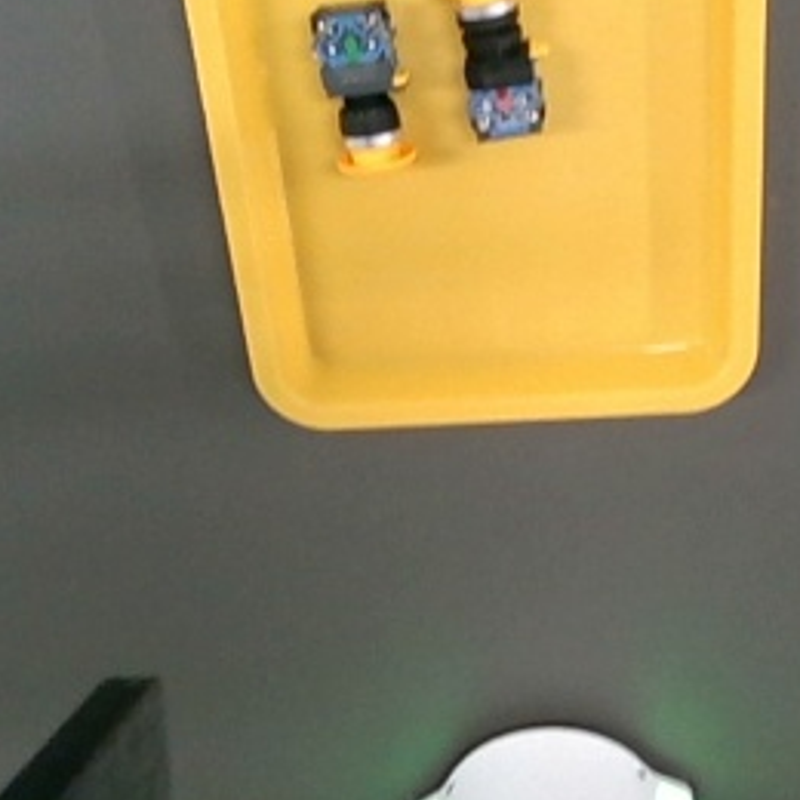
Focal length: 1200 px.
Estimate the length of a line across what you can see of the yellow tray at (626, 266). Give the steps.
Physical size ≈ 26.5 cm
Edges: (202, 92), (764, 69)
Apparent size = √((764 - 202)² + (92 - 69)²) = 562 px
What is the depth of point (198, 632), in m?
0.734
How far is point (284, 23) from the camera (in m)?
0.573
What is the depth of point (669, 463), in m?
0.687
